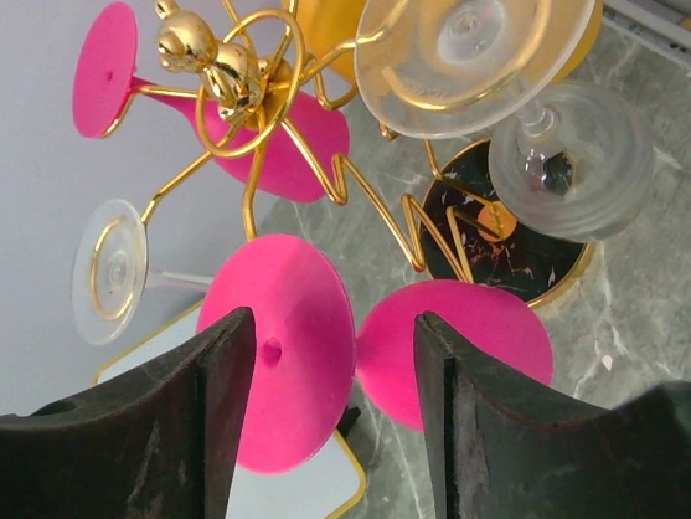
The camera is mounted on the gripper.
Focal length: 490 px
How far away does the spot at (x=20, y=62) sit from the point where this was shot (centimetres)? Roughly 37.5cm.
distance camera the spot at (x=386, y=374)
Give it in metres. Somewhere near 0.207m.
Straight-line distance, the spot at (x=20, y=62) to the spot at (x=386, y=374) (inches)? I'd say 14.7in.
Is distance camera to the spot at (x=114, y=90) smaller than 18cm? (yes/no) no
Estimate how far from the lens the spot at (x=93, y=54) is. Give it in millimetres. Somewhere near 281mm.
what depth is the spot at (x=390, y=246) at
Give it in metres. 0.505m or so.
